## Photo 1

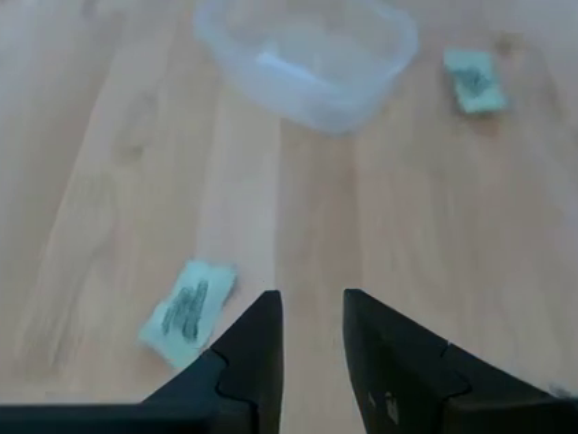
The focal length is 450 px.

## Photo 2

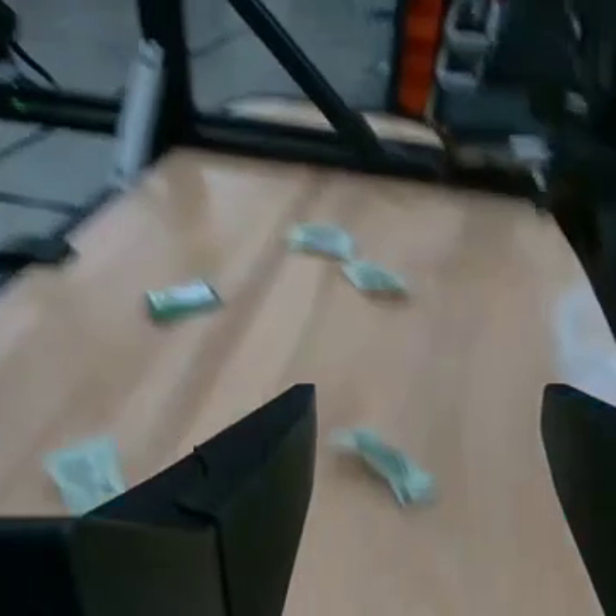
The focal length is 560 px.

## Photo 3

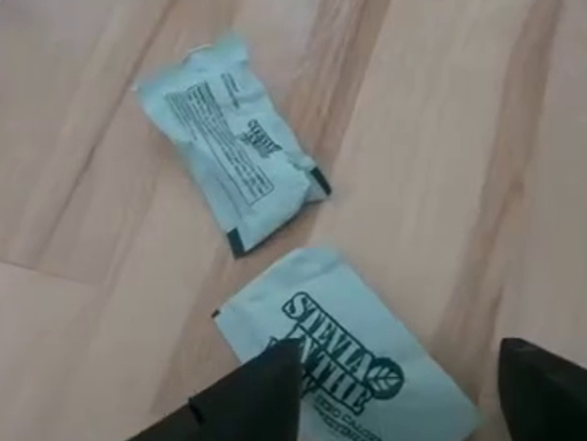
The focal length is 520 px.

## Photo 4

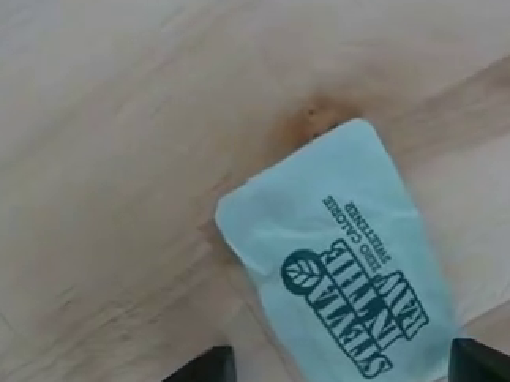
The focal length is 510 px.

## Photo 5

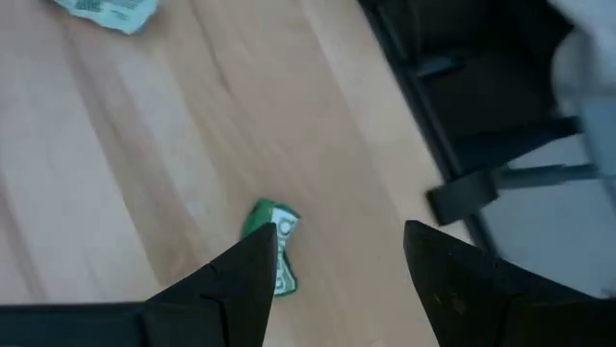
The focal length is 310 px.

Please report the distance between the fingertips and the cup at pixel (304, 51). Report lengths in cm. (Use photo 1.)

27.0

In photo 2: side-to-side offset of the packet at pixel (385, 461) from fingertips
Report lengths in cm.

left 0.4

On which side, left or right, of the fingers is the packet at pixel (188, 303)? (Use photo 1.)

left

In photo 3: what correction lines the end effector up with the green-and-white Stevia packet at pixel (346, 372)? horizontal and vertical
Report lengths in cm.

left 1.1 / down 0.4

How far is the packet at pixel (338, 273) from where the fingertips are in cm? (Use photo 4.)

2.4

